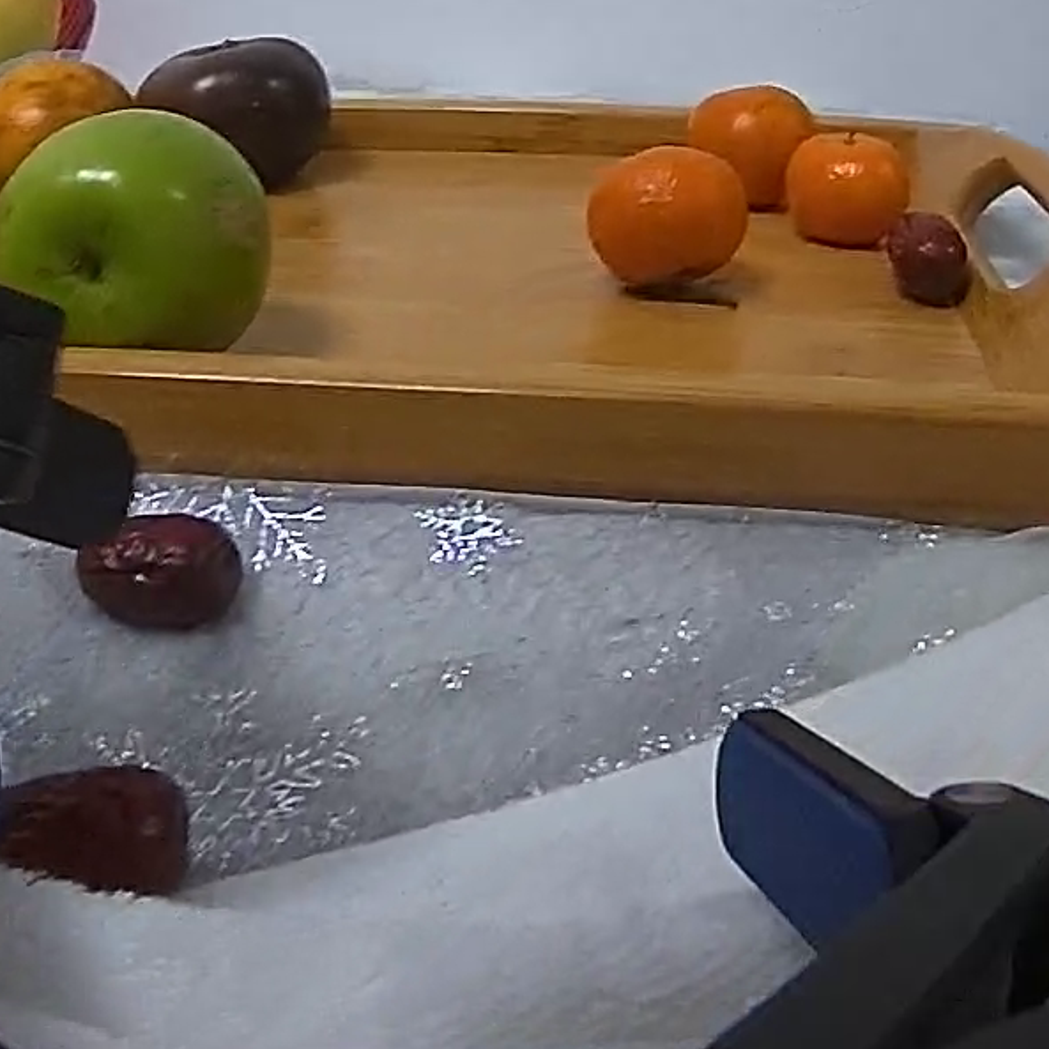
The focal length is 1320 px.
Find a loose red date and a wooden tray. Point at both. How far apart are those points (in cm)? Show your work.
Loose red date: pixel (158, 572), depth ≈ 22.1 cm
Wooden tray: pixel (556, 404), depth ≈ 23.3 cm
Difference across the image ≈ 7.5 cm
Depth difference = 23.3 - 22.1 = 1.2 cm
Straight-line distance = √(difference across the image² + depth difference²) = √(7.5² + 1.2²) = 7.6 cm
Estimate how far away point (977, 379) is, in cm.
27.4
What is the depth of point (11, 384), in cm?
12.5
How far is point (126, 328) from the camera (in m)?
0.26
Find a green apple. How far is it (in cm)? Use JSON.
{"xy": [135, 227], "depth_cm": 25.8}
